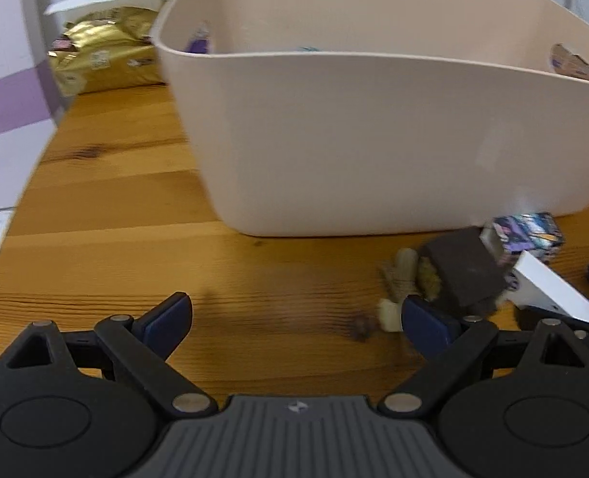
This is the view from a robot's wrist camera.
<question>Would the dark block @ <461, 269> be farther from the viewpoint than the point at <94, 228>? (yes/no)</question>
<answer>no</answer>
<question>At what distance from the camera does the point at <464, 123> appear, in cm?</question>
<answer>I'd say 12.8 cm.</answer>
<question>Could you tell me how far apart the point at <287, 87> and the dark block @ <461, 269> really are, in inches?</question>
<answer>Roughly 4.5 in in a straight line.</answer>
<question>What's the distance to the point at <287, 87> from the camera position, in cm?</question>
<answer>That's 11.6 cm.</answer>
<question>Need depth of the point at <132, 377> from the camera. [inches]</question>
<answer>Roughly 2.8 in from the viewpoint.</answer>
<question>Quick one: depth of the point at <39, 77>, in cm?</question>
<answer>Around 40.8 cm.</answer>
